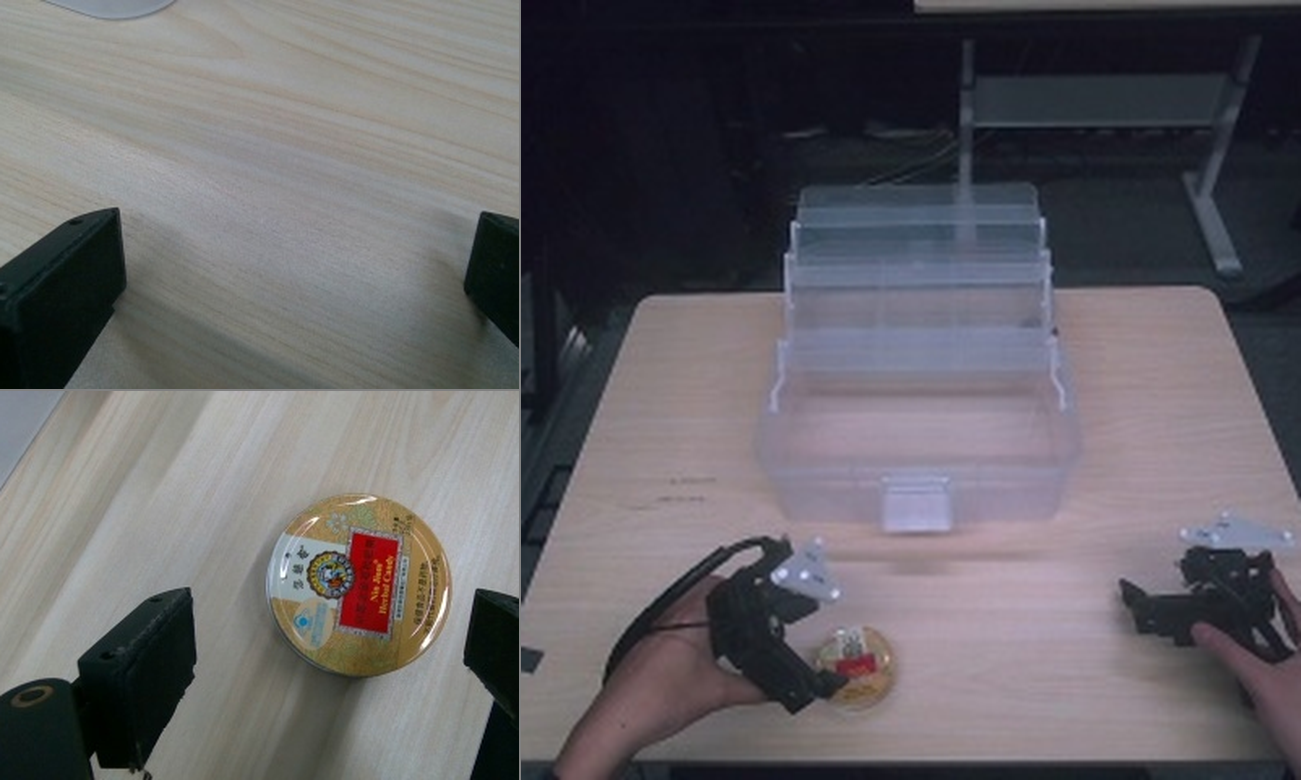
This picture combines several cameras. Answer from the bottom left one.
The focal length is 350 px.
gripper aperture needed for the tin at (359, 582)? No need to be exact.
Probably around 7cm.
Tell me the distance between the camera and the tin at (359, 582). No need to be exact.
Looks like 13cm.
